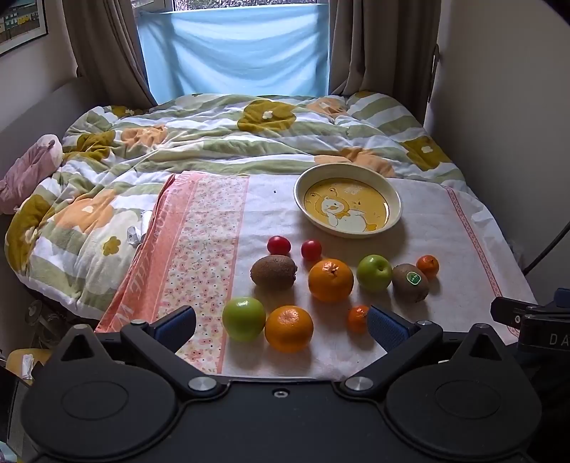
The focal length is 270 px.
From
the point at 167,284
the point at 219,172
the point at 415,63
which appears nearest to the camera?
the point at 167,284

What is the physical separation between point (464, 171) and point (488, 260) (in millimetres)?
907

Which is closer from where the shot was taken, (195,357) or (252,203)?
(195,357)

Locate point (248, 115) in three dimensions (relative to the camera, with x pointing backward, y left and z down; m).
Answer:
(-1.079, 0.148, -0.593)

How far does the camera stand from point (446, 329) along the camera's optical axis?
0.322m

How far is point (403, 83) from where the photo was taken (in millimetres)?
1199

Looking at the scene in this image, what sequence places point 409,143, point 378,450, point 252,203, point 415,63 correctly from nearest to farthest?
point 378,450
point 252,203
point 409,143
point 415,63

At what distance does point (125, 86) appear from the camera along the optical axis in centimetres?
120.4

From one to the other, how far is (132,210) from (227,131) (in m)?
0.519

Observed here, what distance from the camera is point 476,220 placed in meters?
0.455

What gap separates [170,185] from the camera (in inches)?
21.11

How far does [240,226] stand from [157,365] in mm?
399

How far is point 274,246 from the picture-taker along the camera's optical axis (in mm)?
404

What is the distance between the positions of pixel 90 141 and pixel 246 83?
38.68 inches

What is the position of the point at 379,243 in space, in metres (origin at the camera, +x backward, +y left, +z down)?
(-0.428, -0.166, -0.007)

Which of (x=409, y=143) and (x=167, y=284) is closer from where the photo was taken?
(x=167, y=284)

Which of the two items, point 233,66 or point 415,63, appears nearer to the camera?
point 415,63

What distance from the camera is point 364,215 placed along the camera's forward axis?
462 millimetres

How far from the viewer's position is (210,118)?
3.611 feet

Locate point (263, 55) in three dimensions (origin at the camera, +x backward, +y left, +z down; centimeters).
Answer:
(-129.0, 10.4, -116.0)

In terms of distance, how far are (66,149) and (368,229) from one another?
136.7 cm

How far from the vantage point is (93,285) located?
2.073ft

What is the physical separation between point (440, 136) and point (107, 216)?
1630mm
